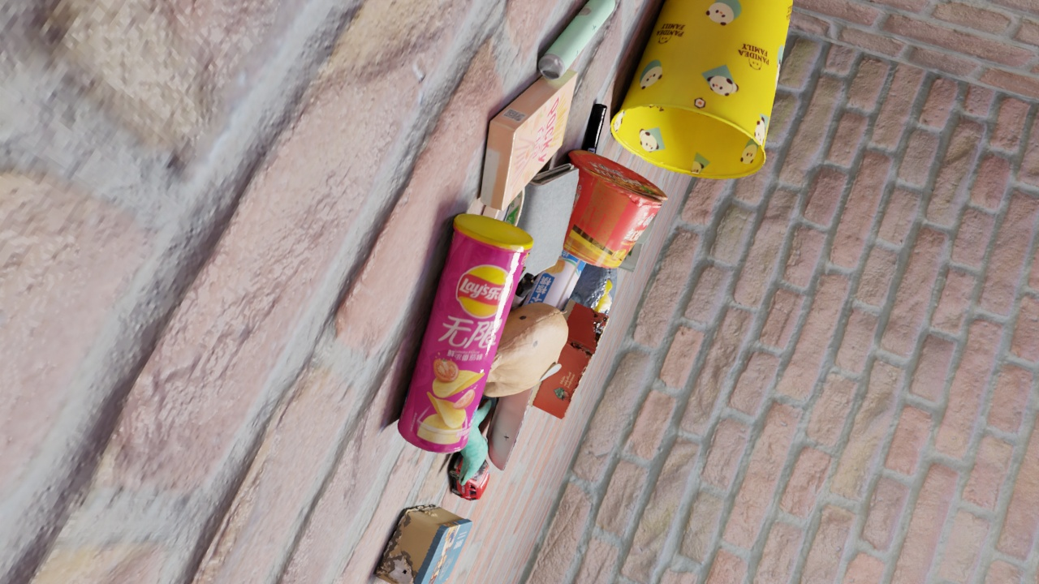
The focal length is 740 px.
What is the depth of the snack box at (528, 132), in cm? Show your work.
Opposite edges: (577, 76), (481, 183)
Real size across the view ≈ 13.8 cm
Size in pixels = √((577 - 481)² + (183 - 76)²) = 144 px
Depth = focal length · real size / size in pixels = 740 · 13.8 / 144 = 70.9 cm
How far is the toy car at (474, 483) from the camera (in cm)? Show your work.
Opposite edges: (460, 454), (460, 497)
Real size across the view ≈ 5.9 cm
Size in pixels = 497 - 454 = 43 px
Depth = focal length · real size / size in pixels = 740 · 5.9 / 43 = 101.5 cm
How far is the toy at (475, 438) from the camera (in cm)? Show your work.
Opposite edges: (491, 399), (460, 484)
Real size across the view ≈ 11.5 cm
Size in pixels = √((491 - 460)² + (484 - 399)²) = 90 px
Depth = focal length · real size / size in pixels = 740 · 11.5 / 90 = 94.6 cm
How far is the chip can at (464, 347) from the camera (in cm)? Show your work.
Opposite edges: (496, 219), (433, 451)
Real size across the view ≈ 21.7 cm
Size in pixels = √((496 - 433)² + (451 - 219)²) = 240 px
Depth = focal length · real size / size in pixels = 740 · 21.7 / 240 = 66.9 cm
